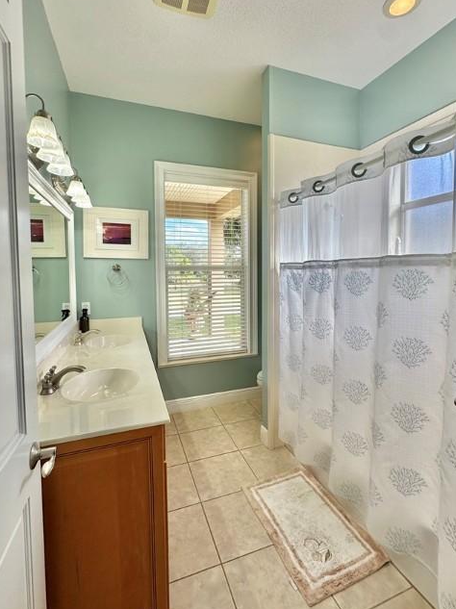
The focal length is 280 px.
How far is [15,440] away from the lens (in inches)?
27.7

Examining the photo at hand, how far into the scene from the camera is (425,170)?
1.08 m

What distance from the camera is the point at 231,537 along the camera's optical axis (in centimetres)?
155

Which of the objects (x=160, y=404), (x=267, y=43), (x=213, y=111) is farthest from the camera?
(x=213, y=111)

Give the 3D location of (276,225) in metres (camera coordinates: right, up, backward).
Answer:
(0.35, 0.58, -2.00)

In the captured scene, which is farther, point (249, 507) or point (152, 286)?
point (152, 286)

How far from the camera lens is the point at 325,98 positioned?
200 centimetres

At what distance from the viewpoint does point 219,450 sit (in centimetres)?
223

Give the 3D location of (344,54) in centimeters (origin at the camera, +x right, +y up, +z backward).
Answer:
(77, 165, -171)

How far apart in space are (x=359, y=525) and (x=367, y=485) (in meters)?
0.28

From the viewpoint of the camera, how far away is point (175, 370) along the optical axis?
273 cm

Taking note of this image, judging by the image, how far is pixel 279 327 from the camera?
2.09m

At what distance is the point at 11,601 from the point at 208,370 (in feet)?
7.15

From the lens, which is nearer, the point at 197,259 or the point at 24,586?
the point at 24,586

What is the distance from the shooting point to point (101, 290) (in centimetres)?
243

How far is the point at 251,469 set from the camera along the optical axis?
2023 mm

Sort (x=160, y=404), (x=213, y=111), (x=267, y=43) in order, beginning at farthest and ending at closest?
(x=213, y=111)
(x=267, y=43)
(x=160, y=404)

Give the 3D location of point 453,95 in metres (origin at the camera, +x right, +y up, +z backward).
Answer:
(1.28, 1.19, -1.48)

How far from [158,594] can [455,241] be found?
1653mm

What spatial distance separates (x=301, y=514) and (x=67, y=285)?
2.05 metres

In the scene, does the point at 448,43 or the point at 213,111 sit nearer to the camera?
the point at 448,43

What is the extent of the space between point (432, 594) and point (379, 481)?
0.42m

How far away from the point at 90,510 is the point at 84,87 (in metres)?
2.70
